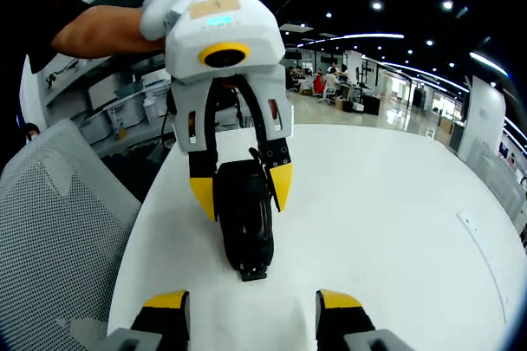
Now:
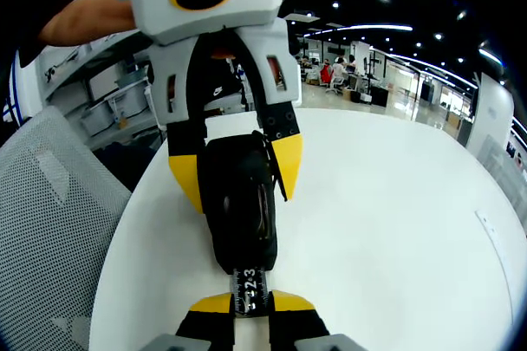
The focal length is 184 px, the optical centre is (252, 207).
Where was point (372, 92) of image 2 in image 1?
[364, 101]
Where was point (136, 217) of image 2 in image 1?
[149, 225]
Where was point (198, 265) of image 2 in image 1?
[209, 264]
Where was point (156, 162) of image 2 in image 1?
[162, 176]
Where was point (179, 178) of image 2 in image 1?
[198, 195]
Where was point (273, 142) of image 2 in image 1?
[270, 169]
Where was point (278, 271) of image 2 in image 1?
[275, 266]
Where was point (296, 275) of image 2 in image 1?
[290, 269]
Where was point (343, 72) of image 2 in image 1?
[336, 82]
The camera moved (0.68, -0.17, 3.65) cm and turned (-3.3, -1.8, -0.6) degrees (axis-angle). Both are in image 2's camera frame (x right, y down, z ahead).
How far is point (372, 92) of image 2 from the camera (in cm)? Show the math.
Same point in image 1: (364, 101)
Lens distortion: too large to triangulate
Depth by eye ≈ 305.4 cm
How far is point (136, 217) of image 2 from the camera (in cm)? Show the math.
Same point in image 1: (149, 225)
Lens distortion: too large to triangulate
Depth by eye ≈ 19.6 cm
